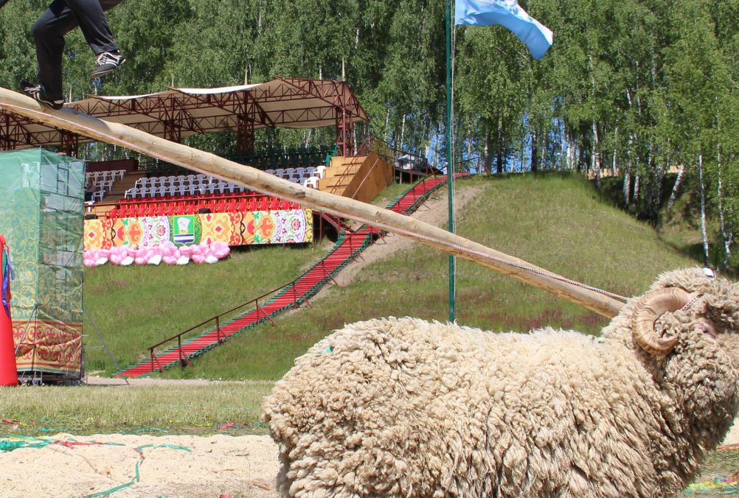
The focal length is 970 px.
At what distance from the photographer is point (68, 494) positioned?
8097 millimetres

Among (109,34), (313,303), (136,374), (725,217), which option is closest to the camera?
(109,34)

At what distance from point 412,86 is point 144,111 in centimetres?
1473

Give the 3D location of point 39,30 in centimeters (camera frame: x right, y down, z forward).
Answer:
(-187, -124, 549)

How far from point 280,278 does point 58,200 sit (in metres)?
13.9

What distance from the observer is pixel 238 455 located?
9962 mm

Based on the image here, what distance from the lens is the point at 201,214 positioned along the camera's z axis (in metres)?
39.7

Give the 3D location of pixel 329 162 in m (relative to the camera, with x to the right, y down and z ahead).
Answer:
(-1.79, -3.84, 43.01)

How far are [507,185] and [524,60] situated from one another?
6.52 metres

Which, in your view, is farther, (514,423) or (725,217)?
(725,217)

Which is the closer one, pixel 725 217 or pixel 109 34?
pixel 109 34

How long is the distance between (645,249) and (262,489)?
32.9 metres

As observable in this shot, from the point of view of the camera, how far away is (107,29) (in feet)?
17.7

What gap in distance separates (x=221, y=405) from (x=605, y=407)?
1144 centimetres

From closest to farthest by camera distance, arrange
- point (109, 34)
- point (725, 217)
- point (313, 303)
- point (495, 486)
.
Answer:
point (495, 486), point (109, 34), point (313, 303), point (725, 217)

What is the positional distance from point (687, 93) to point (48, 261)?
28.2m

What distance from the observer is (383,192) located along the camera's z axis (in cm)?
4433

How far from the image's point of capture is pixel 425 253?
3710 cm

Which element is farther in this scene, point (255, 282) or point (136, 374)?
point (255, 282)

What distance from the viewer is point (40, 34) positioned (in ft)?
18.1

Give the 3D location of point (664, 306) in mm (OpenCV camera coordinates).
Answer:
(1409, 275, 4642)

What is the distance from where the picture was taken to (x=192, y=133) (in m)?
47.3

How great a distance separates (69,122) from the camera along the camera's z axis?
17.0 ft
